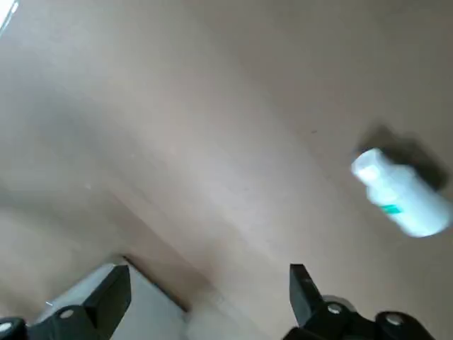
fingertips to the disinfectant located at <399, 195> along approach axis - 10.6cm
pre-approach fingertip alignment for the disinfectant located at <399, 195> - Right: 17.1cm and up: 2.0cm
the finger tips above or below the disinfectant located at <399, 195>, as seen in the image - Below
